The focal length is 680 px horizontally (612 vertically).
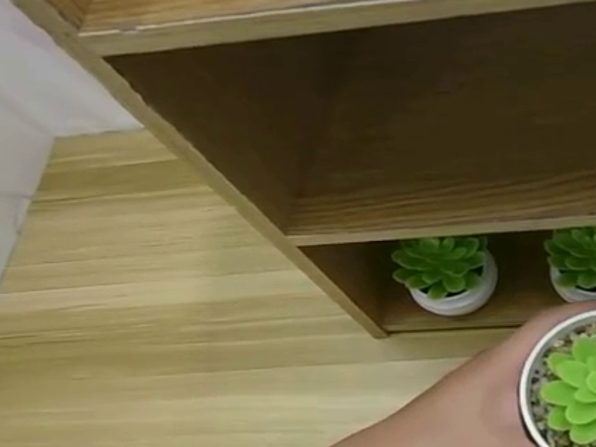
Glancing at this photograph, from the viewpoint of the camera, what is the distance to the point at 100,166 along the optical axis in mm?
717

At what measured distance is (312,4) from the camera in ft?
0.731

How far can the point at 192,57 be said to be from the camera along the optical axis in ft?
1.004

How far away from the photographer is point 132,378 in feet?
1.872

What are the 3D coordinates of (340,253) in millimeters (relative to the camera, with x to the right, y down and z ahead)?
(25, 20, 428)

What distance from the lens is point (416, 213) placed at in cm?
34.8

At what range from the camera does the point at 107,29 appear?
0.251 m

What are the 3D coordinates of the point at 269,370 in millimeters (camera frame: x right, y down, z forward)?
(-21, 122, 530)

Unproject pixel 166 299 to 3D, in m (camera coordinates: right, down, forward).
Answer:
(-0.101, 0.069, 0.603)

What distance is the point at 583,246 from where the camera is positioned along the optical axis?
388 mm

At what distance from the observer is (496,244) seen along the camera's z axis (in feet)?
1.518

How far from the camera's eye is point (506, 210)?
0.328 meters
